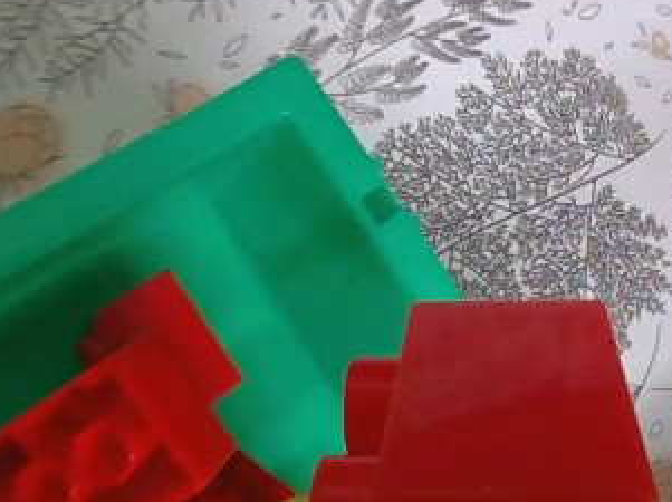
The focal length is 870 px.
nearer the camera, the spot at pixel (396, 108) or the red lego at (492, 498) ... the red lego at (492, 498)
the spot at pixel (639, 333) camera range ... 28.6 centimetres
which nearer the spot at pixel (3, 201) or the spot at pixel (39, 259) ... the spot at pixel (39, 259)
the spot at pixel (373, 242) camera range ... 17.7 centimetres
distance the red lego at (492, 498) to the spot at pixel (3, 201) ... 19.5 centimetres
depth at the spot at pixel (186, 141) ... 16.6 centimetres
